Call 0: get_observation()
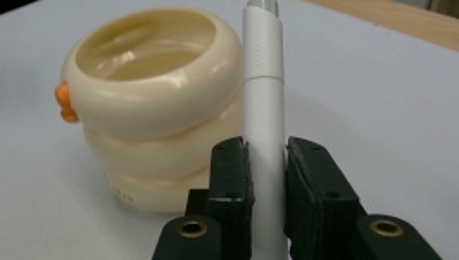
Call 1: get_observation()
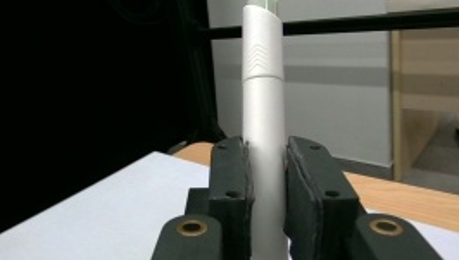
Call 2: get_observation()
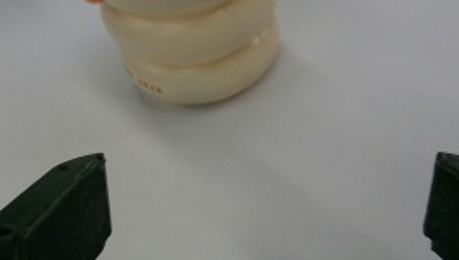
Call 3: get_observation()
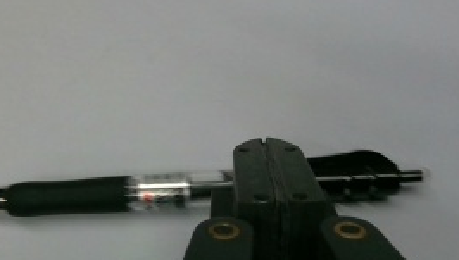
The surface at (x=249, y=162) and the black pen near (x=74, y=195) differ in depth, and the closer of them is the surface at (x=249, y=162).
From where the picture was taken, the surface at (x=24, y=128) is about 140 mm away.
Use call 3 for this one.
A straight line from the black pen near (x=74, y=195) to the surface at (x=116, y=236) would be 19 mm long.
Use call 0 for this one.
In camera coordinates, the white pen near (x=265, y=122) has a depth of 99 mm.
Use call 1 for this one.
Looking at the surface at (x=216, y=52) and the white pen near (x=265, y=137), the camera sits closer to the white pen near (x=265, y=137).
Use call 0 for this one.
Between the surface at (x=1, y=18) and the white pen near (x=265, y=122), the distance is 546 mm.
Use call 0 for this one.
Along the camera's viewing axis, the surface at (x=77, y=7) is 506 mm out.
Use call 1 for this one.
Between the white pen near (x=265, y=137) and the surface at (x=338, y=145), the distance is 1555 mm.
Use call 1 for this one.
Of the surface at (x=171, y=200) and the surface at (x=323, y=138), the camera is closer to the surface at (x=171, y=200).
